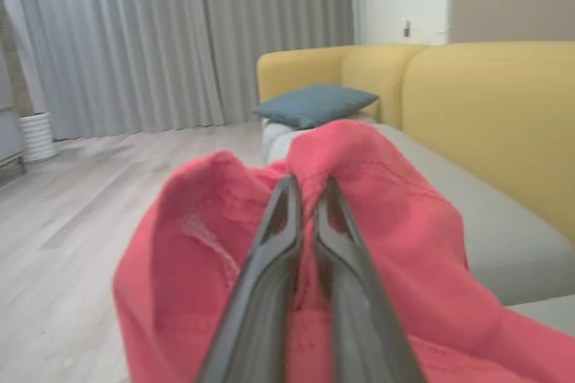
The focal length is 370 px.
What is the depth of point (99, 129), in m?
3.599
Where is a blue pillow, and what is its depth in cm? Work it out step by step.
Pixel: (315, 105)
Edges: (267, 118), (366, 92)
Size in the image = √((366 - 267)² + (118 - 92)²) = 102 px
Real size ≈ 50.8 cm
Distance = focal length × real size / size in the image = 370 × 50.8 / 102 = 184.3 cm
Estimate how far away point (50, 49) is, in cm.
336.8
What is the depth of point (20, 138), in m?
2.541
